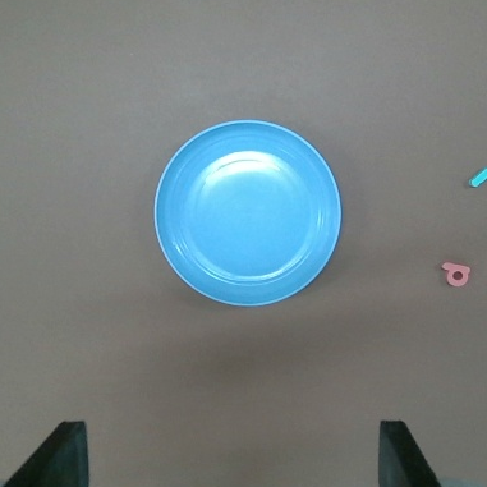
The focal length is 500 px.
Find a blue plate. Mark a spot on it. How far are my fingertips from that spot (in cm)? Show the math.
Where the fingertips would meet: pixel (234, 432), depth ≈ 16.4 cm
Blue plate: pixel (246, 206), depth ≈ 54.2 cm
Forward = object depth − fingertip depth = 54.2 − 16.4 = 37.8 cm
Right of the fingertips ≈ -1.1 cm
Down from the fingertips ≈ -10.4 cm
Straight-line distance = √(forward² + right² + down²) = √(37.8² + (-1.1)² + (-10.4)²) = 39.2 cm
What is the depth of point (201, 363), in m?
0.57
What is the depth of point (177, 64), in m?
0.52
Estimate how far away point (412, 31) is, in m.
0.52
